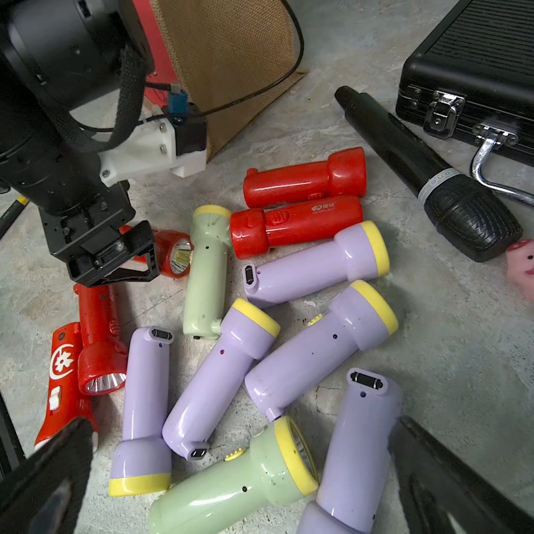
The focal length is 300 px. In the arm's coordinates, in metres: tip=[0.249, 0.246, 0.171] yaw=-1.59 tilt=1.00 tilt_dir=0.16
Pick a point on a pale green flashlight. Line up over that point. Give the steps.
Pale green flashlight: at (237, 489)
Spot straight below the gripper: (285, 441)
Gap right in the picture: about -0.036 m
Gap up in the picture: about -0.027 m
Picture right, in the arm's axes = (cos(yaw), sin(yaw)) = (cos(-1.59), sin(-1.59)) = (-0.019, -1.000)
Picture up, in the arm's axes = (-sin(yaw), cos(yaw)) = (1.000, -0.019)
Move = gap right * picture right + gap up * picture up = -0.036 * (-0.019, -1.000) + (-0.027) * (1.000, -0.019) = (-0.026, 0.037) m
Target = tip + move = (0.249, 0.246) + (-0.026, 0.037) = (0.223, 0.283) m
Length of the move = sqrt((-0.026)^2 + 0.037^2) = 0.045 m
Already lined up (within 0.02 m)? 0.045 >= 0.02, so no
